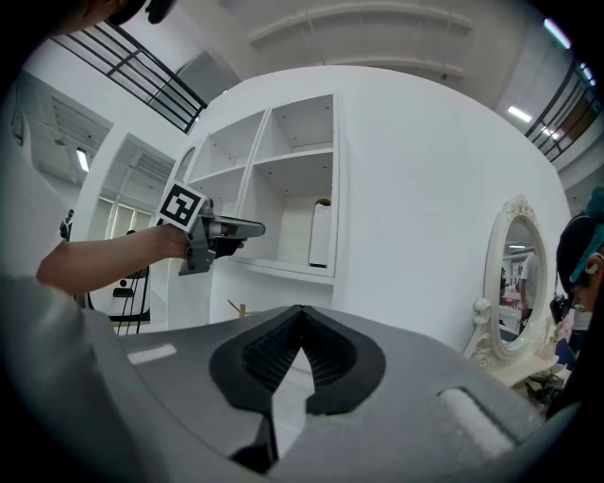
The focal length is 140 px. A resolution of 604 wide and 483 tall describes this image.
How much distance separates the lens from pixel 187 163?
61.2 centimetres

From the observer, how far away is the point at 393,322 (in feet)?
1.325

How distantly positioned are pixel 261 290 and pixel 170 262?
44.2cm

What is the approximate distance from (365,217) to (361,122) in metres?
0.515

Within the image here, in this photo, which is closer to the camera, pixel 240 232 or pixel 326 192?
pixel 240 232

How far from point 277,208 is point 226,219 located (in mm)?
363

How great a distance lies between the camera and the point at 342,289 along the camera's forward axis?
28.4 cm

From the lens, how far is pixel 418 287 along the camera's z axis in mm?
398

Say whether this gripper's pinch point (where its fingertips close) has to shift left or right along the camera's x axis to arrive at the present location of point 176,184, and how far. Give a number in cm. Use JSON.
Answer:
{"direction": "left", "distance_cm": 18.8}

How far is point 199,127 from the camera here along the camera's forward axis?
1272 millimetres

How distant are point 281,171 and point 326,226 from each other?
25.5 centimetres

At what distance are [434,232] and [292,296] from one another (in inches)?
23.34

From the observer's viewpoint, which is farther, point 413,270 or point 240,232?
point 413,270

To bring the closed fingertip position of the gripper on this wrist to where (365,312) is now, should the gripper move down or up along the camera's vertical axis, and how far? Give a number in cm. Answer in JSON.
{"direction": "down", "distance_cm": 20.3}

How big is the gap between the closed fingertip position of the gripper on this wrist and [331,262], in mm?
186

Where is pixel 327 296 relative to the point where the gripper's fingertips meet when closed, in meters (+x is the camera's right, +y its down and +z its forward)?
(0.101, 0.158, 0.391)

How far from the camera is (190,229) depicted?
0.188 m

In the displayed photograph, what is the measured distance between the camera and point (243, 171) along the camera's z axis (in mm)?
450

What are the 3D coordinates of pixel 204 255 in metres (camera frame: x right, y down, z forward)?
(-0.176, 0.029, 0.227)

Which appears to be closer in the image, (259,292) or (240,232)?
(240,232)

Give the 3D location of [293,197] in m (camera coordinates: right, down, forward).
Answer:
(-0.041, -0.184, 0.616)

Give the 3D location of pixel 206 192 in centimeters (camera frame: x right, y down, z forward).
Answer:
(-50.2, -24.2, 64.6)

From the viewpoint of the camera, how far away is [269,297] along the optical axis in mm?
573

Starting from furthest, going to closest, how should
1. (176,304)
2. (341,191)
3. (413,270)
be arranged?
(176,304), (413,270), (341,191)

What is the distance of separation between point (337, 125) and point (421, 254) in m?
0.498

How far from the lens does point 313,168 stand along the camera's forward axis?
1.333 ft

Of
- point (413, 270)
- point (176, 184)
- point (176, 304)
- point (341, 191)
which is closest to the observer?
point (176, 184)
